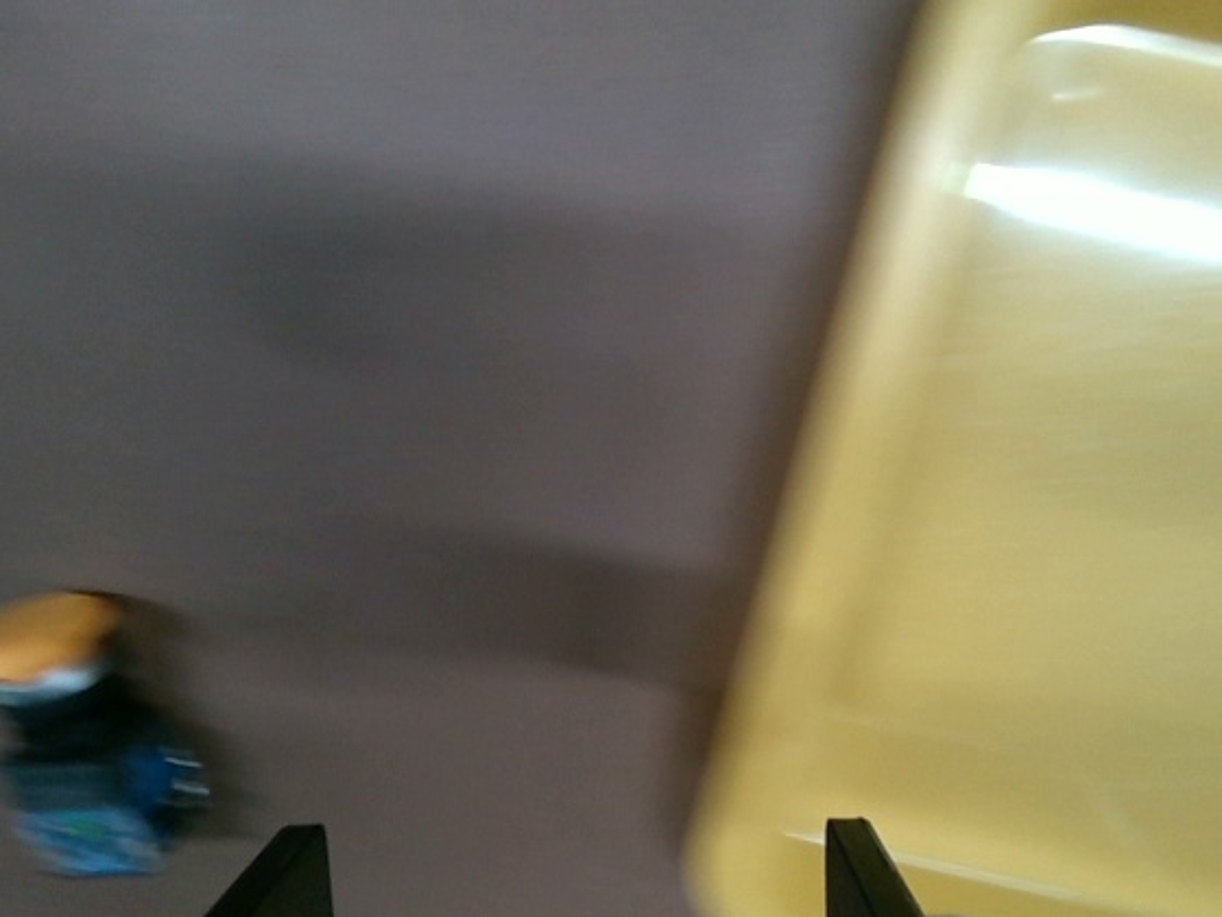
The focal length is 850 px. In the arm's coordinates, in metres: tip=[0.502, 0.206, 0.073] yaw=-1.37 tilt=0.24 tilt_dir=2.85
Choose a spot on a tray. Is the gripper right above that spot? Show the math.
Tray: pixel (1065, 549)
Going straight down, the gripper lands at: (624, 653)
Gap right in the picture ~ 0.113 m
Gap up in the picture ~ 0.034 m
Picture right, in the arm's axes = (cos(yaw), sin(yaw)) = (cos(-1.37), sin(-1.37)) = (0.199, -0.980)
Picture up, in the arm's axes = (-sin(yaw), cos(yaw)) = (0.980, 0.199)
Move = gap right * picture right + gap up * picture up = 0.113 * (0.199, -0.980) + 0.034 * (0.980, 0.199) = (0.056, -0.104) m
New position = tip + move = (0.502, 0.206) + (0.056, -0.104) = (0.558, 0.102) m
Distance to move = sqrt(0.056**2 + (-0.104)**2) = 0.118 m
Lined up (within 0.02 m)? 0.118 >= 0.02, so no
